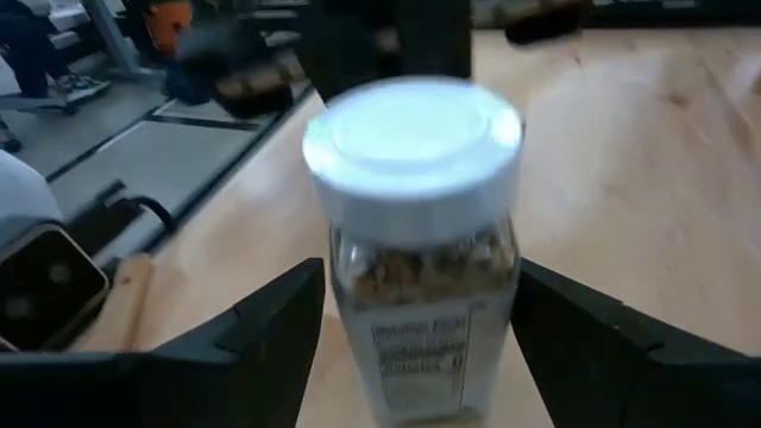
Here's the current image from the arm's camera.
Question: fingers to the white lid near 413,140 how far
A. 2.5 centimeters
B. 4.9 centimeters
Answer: B

